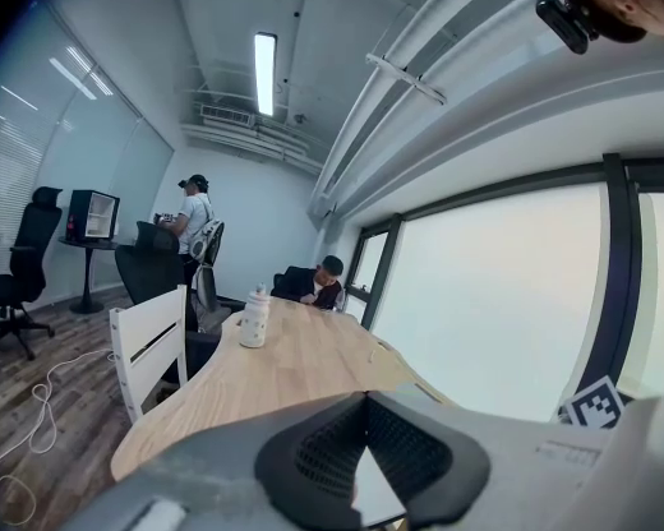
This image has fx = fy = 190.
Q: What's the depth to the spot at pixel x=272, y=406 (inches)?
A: Around 12.5 in.
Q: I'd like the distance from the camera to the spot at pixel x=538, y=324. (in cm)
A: Estimated at 48.8 cm.
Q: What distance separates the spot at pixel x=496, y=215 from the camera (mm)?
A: Around 839 mm.
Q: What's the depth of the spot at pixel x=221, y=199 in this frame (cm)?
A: About 317.9 cm.
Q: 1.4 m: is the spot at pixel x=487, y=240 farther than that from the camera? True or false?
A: False
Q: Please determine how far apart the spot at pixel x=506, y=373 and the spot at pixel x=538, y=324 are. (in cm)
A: The distance is about 25.5 cm.
